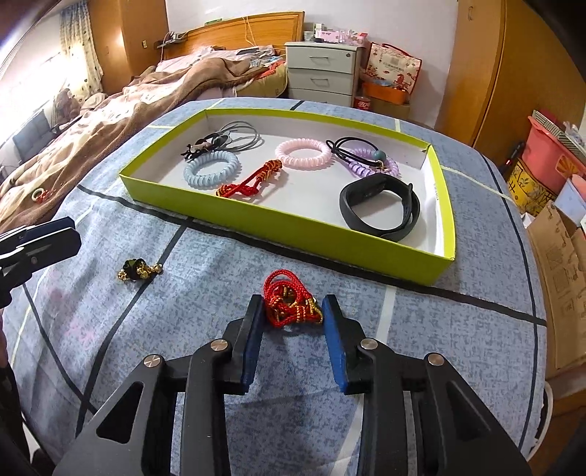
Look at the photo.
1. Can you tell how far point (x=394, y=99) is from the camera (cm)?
111.2 centimeters
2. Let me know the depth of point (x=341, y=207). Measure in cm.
15.8 centimeters
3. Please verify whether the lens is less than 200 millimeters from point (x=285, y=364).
yes
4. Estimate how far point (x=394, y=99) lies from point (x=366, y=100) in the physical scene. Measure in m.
0.196 meters
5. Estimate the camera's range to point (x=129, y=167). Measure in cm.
17.0 centimeters
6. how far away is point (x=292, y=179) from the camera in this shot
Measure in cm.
18.7 centimeters
